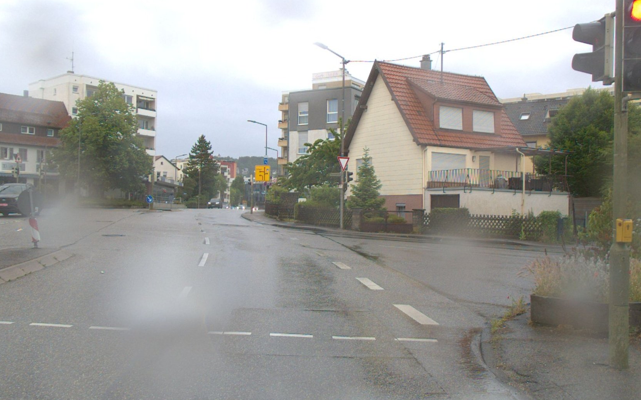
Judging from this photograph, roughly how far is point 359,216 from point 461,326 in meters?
23.3

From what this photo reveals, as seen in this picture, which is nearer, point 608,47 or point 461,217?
point 608,47

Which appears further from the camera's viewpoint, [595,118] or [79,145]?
[79,145]

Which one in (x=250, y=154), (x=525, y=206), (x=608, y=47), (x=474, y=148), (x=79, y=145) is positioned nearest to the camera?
(x=608, y=47)

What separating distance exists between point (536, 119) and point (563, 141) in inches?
613

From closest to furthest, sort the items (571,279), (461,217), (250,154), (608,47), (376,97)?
(608,47) < (571,279) < (461,217) < (376,97) < (250,154)

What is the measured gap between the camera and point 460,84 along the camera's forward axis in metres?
38.2

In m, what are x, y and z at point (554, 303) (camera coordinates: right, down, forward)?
(2.69, 1.14, 7.25)

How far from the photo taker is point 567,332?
6925mm

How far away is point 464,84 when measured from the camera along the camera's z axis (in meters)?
38.5

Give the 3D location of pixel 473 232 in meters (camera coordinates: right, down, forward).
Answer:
(6.67, 1.36, 27.34)

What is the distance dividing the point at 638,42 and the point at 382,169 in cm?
3063

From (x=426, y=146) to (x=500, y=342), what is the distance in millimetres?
26921

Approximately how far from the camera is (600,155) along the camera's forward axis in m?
39.0

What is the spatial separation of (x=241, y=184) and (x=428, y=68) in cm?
2885

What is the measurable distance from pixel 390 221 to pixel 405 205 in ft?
9.70

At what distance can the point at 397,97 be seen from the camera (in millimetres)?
34287

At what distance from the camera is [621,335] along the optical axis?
655 centimetres

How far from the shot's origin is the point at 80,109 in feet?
234

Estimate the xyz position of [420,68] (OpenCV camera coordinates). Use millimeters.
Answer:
(5942, -7481, 37368)

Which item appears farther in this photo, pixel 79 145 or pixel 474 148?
pixel 79 145

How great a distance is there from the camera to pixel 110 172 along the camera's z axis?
244 ft

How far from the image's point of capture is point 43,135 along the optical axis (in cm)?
7608
